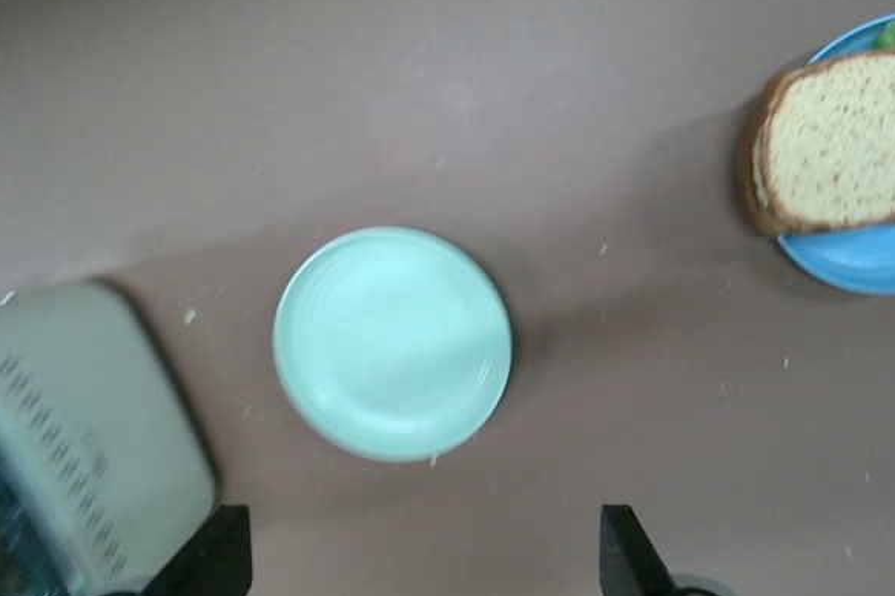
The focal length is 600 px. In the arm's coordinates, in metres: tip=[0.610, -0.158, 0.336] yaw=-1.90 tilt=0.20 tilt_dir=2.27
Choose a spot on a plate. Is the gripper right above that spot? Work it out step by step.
Plate: pixel (390, 327)
Spot straight below the gripper: (495, 261)
Offset right in the image ≈ -0.090 m
Offset up in the image ≈ -0.056 m
Image right, in the arm's axes = (cos(yaw), sin(yaw)) = (cos(-1.90), sin(-1.90)) = (-0.323, -0.946)
Image up, in the arm's axes = (-sin(yaw), cos(yaw)) = (0.946, -0.323)
Move = offset right × image right + offset up × image up = -0.090 × (-0.323, -0.946) + (-0.056) × (0.946, -0.323) = (-0.024, 0.103) m
Goal = tip + move = (0.610, -0.158) + (-0.024, 0.103) = (0.586, -0.055) m
Distance to move = √((-0.024)² + 0.103²) = 0.106 m
Lined up (within 0.02 m)? 0.106 ≥ 0.02, so no
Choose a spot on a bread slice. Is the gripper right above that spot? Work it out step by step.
Bread slice: pixel (845, 148)
Spot straight below the gripper: (495, 261)
Offset right in the image ≈ 0.235 m
Offset up in the image ≈ 0.091 m
Image right, in the arm's axes = (cos(yaw), sin(yaw)) = (cos(-1.90), sin(-1.90)) = (-0.323, -0.946)
Image up, in the arm's axes = (-sin(yaw), cos(yaw)) = (0.946, -0.323)
Move = offset right × image right + offset up × image up = 0.235 × (-0.323, -0.946) + 0.091 × (0.946, -0.323) = (0.010, -0.252) m
Goal = tip + move = (0.610, -0.158) + (0.010, -0.252) = (0.620, -0.410) m
Distance to move = √(0.010² + (-0.252)²) = 0.252 m
Lined up (within 0.02 m)? 0.252 ≥ 0.02, so no
